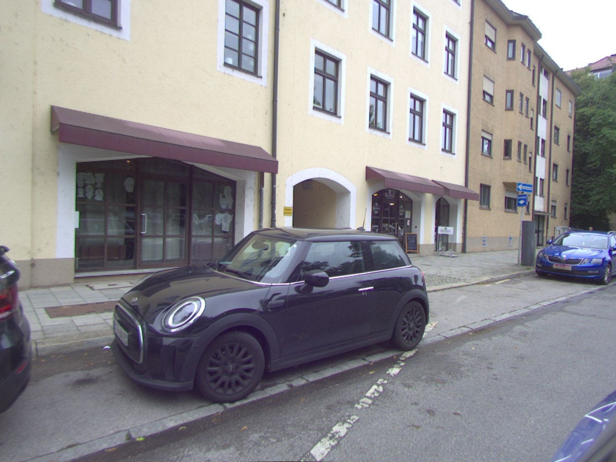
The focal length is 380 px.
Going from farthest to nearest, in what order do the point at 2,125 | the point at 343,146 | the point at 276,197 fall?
the point at 343,146 > the point at 276,197 > the point at 2,125

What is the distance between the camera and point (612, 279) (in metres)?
11.3

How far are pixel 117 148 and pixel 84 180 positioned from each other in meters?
1.37

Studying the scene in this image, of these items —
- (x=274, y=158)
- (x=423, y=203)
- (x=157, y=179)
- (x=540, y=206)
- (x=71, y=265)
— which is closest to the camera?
(x=71, y=265)

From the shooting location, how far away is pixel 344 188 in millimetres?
13075

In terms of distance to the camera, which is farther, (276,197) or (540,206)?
(540,206)

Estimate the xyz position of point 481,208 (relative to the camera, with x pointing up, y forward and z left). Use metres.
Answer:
(1.12, 20.36, -9.02)

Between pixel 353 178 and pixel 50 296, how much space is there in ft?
31.0

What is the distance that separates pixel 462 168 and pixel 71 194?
16829mm

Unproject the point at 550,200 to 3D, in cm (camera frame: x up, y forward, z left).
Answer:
(219, 2906, -1785)

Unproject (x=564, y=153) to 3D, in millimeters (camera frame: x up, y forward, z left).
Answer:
(5951, 31314, -20371)

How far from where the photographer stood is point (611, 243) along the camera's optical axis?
38.6 ft

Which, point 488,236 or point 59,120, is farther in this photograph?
point 488,236

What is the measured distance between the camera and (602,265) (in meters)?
11.0

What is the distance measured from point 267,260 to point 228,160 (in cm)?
423

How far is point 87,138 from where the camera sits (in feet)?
21.5

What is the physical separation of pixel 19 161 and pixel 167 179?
2958 millimetres

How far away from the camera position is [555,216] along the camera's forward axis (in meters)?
30.0

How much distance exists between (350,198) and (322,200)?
1.32m

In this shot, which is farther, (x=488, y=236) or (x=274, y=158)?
(x=488, y=236)

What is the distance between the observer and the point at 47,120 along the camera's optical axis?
681cm

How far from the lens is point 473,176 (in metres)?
19.6

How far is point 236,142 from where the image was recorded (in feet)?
31.5
